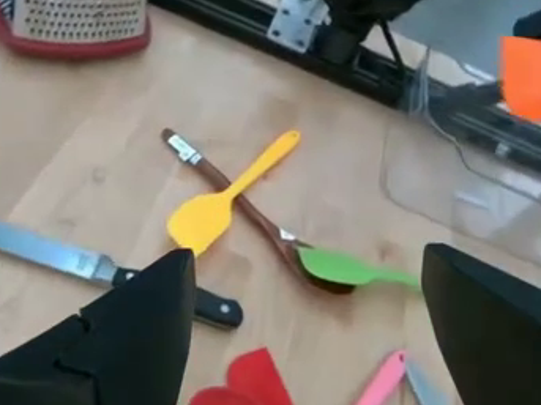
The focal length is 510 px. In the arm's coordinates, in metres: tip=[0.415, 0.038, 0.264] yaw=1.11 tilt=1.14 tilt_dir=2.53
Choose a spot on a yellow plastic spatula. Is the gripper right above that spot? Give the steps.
Yellow plastic spatula: at (199, 221)
Spot straight below the gripper: below the picture
Error right in the picture ≈ 0.017 m
Error up in the picture ≈ 0.193 m
Picture right, in the arm's axes = (cos(yaw), sin(yaw)) = (cos(1.11), sin(1.11)) = (0.445, 0.896)
Picture up, in the arm's axes = (-sin(yaw), cos(yaw)) = (-0.896, 0.445)
Move = error right × picture right + error up × picture up = 0.017 × (0.445, 0.896) + 0.193 × (-0.896, 0.445) = (-0.165, 0.101) m
Goal = tip + move = (0.415, 0.038) + (-0.165, 0.101) = (0.250, 0.139) m
Distance to move = √((-0.165)² + 0.101²) = 0.193 m
Lined up (within 0.02 m)? 0.193 ≥ 0.02, so no
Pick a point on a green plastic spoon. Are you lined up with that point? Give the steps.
Green plastic spoon: at (333, 265)
Spot straight below the gripper: below the picture
Error right in the picture ≈ 0.133 m
Error up in the picture ≈ 0.178 m
Picture right, in the arm's axes = (cos(yaw), sin(yaw)) = (cos(1.11), sin(1.11)) = (0.445, 0.896)
Picture up, in the arm's axes = (-sin(yaw), cos(yaw)) = (-0.896, 0.445)
Move = error right × picture right + error up × picture up = 0.133 × (0.445, 0.896) + 0.178 × (-0.896, 0.445) = (-0.100, 0.198) m
Goal = tip + move = (0.415, 0.038) + (-0.100, 0.198) = (0.315, 0.236) m
Distance to move = √((-0.100)² + 0.198²) = 0.222 m
Lined up (within 0.02 m)? 0.222 ≥ 0.02, so no
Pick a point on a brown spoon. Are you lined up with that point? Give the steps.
Brown spoon: at (283, 240)
Spot straight below the gripper: below the picture
Error right in the picture ≈ 0.094 m
Error up in the picture ≈ 0.203 m
Picture right, in the arm's axes = (cos(yaw), sin(yaw)) = (cos(1.11), sin(1.11)) = (0.445, 0.896)
Picture up, in the arm's axes = (-sin(yaw), cos(yaw)) = (-0.896, 0.445)
Move = error right × picture right + error up × picture up = 0.094 × (0.445, 0.896) + 0.203 × (-0.896, 0.445) = (-0.140, 0.175) m
Goal = tip + move = (0.415, 0.038) + (-0.140, 0.175) = (0.275, 0.213) m
Distance to move = √((-0.140)² + 0.175²) = 0.224 m
Lined up (within 0.02 m)? 0.224 ≥ 0.02, so no
